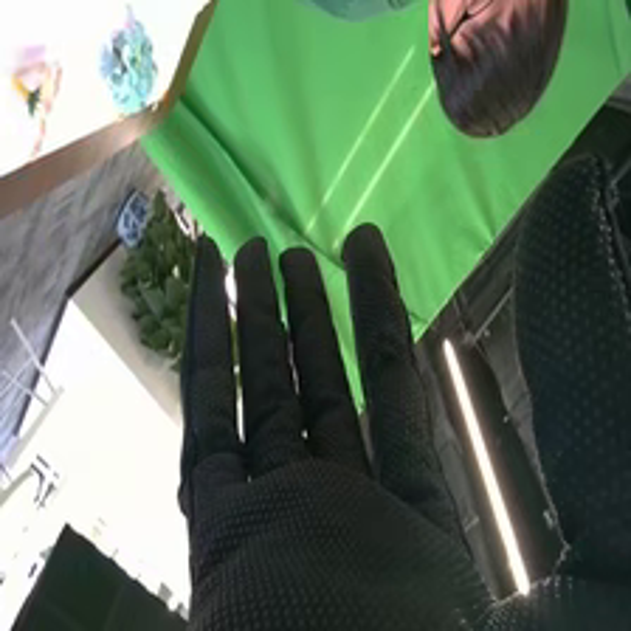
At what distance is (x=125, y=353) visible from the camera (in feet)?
9.05

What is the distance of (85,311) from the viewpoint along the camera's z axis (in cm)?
263.0

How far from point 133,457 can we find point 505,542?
9.790ft

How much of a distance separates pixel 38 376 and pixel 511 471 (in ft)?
11.88

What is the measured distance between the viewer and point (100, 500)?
9.922 ft

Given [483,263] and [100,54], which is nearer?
[100,54]

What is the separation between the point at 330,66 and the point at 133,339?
2.43 m

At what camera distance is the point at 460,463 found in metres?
2.43

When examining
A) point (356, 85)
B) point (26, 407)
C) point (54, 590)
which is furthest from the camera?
point (26, 407)

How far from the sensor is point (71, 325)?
263.0 cm

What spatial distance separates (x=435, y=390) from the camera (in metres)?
2.92

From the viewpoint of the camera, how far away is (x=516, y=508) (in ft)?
6.56

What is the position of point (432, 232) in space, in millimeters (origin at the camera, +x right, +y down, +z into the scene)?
(542, -217, 1512)

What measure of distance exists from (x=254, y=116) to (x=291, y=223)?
30.9 centimetres

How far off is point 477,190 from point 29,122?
5.070ft

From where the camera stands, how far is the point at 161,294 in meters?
2.84

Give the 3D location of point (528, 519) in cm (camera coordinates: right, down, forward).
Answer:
(128.0, 70.9, 192.7)

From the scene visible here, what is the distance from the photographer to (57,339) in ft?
8.70

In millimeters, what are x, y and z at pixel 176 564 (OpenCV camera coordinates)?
(-1463, 1452, 3247)

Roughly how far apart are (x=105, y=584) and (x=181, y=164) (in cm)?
100.0

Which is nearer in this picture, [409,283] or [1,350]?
[409,283]

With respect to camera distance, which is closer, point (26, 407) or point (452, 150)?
point (452, 150)

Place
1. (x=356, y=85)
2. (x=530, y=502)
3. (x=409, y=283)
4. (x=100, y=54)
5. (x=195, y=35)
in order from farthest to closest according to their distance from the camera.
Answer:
(x=530, y=502) > (x=409, y=283) > (x=356, y=85) > (x=195, y=35) > (x=100, y=54)
